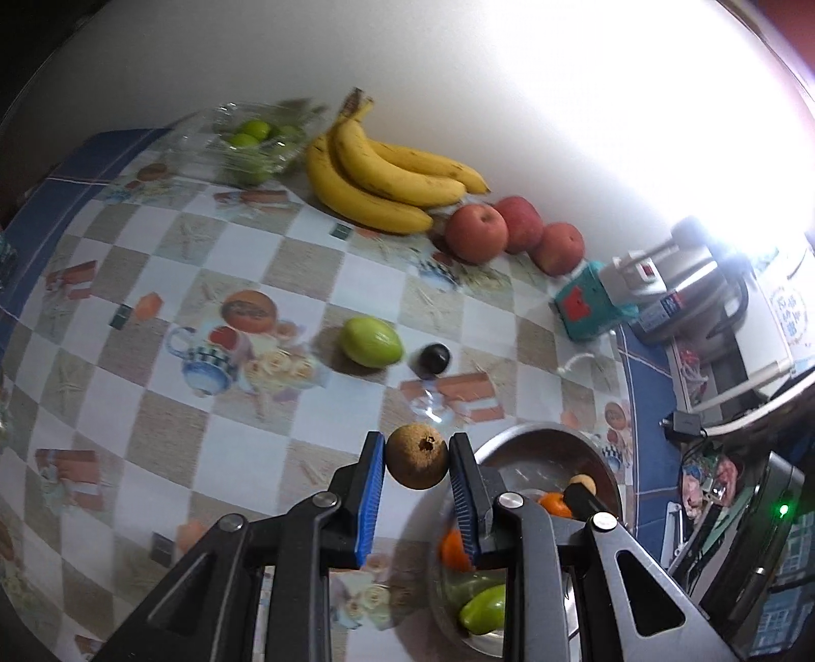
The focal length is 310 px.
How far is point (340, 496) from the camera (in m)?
0.078
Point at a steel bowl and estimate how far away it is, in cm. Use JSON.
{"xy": [536, 458], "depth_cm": 28.5}
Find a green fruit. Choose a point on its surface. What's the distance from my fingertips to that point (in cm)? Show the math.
Where the fingertips would meet: pixel (412, 440), depth ≈ 13.1 cm
Green fruit: pixel (369, 341), depth ≈ 24.0 cm
Ahead = object depth - fingertip depth = 24.0 - 13.1 = 10.9 cm
Right of the fingertips ≈ -3.3 cm
Down from the fingertips ≈ -4.8 cm
Distance = sqrt(ahead^2 + right^2 + down^2) = sqrt(10.9^2 + (-3.3)^2 + (-4.8)^2) = 12.4 cm
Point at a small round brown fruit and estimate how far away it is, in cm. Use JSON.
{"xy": [417, 461], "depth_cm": 11.0}
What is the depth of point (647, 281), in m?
0.260
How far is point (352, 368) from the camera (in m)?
0.261
